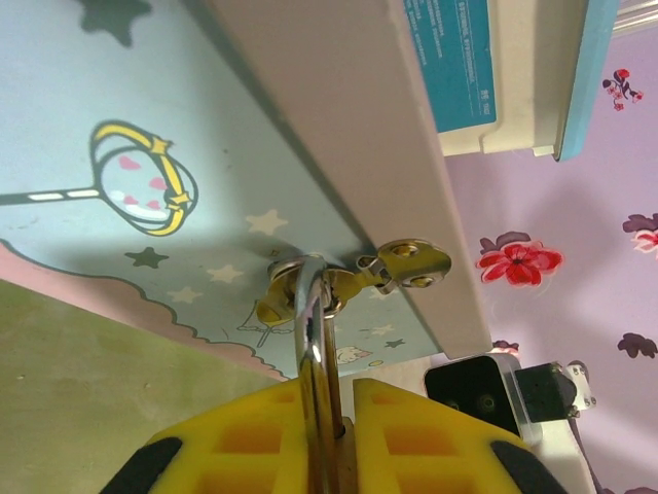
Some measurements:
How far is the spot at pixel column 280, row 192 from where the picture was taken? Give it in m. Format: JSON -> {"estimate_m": 0.061}
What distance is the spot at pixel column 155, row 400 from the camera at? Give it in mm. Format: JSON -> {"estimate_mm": 122}
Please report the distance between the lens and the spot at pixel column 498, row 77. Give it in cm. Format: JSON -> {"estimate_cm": 29.1}
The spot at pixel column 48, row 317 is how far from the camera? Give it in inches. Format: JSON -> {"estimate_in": 3.8}
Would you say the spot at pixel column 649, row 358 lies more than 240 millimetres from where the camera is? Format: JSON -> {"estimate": true}
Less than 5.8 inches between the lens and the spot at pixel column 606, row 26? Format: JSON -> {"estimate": false}
